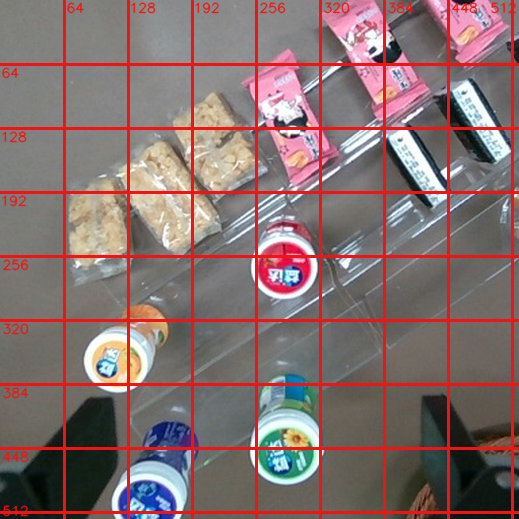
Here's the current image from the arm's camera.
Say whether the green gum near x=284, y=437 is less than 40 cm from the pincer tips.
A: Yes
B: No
A
